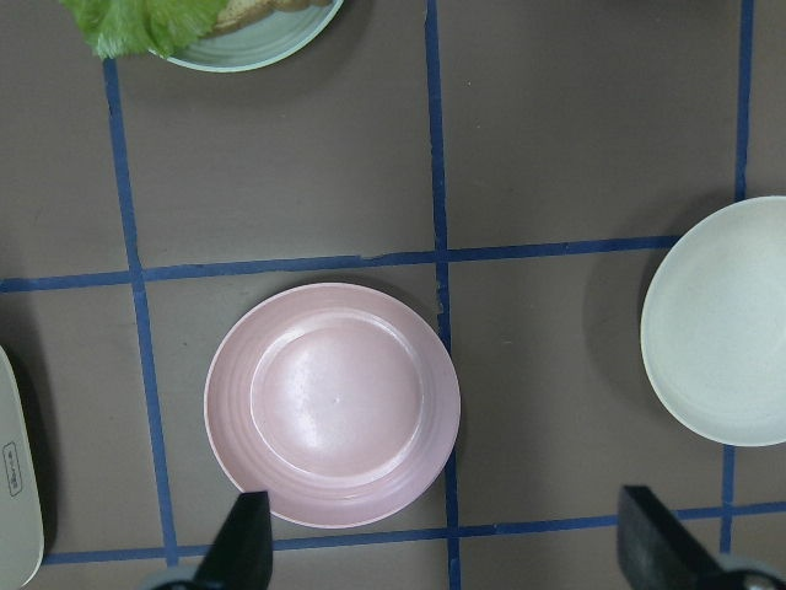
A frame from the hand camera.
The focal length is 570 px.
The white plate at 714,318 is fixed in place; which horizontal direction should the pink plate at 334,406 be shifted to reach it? right
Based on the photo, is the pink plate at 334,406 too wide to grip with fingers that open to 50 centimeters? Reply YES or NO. NO
